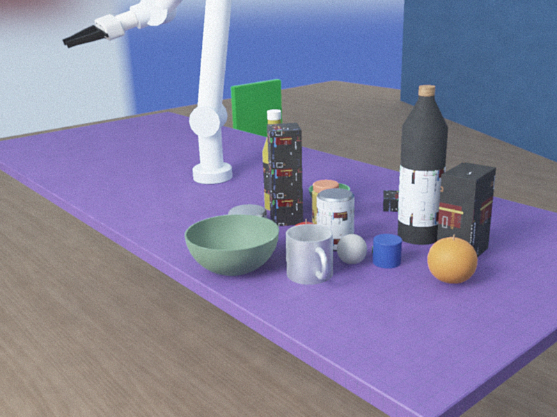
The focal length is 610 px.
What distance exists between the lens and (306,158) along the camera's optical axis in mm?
1861

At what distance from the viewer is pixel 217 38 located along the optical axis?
1.528m

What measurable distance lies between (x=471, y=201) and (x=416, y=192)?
128 mm

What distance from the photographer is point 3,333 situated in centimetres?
220.3

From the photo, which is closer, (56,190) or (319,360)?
(319,360)

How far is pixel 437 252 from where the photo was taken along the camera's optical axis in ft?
3.459

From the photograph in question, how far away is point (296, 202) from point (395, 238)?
26.7 centimetres

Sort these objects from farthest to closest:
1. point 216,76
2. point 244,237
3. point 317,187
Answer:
point 216,76, point 317,187, point 244,237

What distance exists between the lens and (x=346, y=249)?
44.66 inches

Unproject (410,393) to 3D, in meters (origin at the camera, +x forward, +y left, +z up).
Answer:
(0.800, -0.172, -0.241)

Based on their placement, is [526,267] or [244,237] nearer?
[526,267]

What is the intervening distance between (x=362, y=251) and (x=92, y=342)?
133.6 centimetres

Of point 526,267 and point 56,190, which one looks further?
point 56,190

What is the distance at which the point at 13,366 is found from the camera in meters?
2.012

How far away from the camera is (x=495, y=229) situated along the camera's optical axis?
130.3cm

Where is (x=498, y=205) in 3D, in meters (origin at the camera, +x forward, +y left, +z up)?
(1.435, -0.515, 0.007)

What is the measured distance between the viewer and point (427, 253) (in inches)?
47.22

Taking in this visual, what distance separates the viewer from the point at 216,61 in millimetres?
1550

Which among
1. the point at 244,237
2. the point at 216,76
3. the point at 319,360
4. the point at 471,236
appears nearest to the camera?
the point at 319,360

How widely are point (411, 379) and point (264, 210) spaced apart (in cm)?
60.4

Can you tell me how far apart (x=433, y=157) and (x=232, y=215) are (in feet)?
1.332

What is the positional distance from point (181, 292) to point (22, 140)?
32.60 inches

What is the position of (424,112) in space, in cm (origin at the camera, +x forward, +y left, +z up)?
(116.2, -27.6, 18.3)
